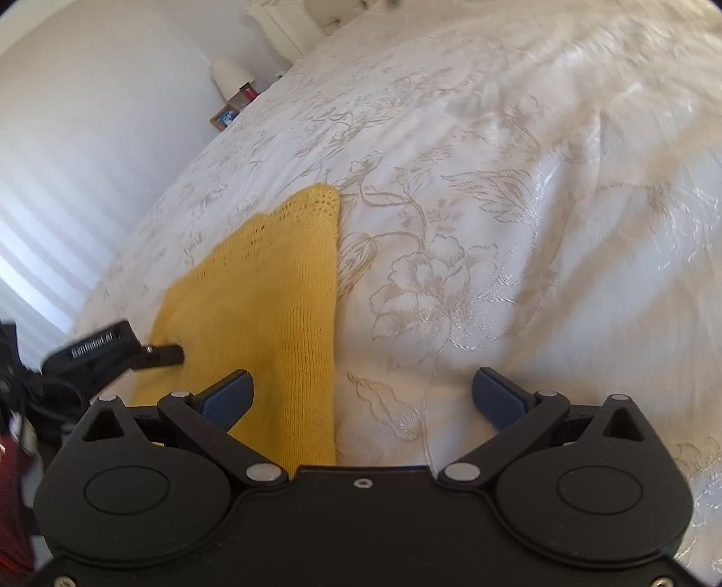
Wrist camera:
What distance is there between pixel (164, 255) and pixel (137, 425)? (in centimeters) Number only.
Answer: 53.6
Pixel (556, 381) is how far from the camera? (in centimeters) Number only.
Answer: 10.2
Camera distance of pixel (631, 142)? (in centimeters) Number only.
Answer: 12.6
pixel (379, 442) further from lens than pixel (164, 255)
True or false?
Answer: False.
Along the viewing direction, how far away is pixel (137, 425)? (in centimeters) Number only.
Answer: 6.5
